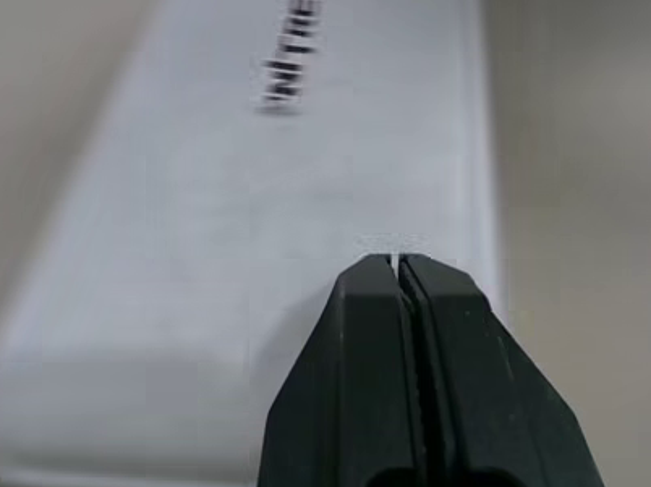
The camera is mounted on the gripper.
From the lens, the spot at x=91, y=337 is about 96 mm away.
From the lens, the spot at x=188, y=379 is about 92 mm away.
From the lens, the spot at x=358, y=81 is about 127 mm away.
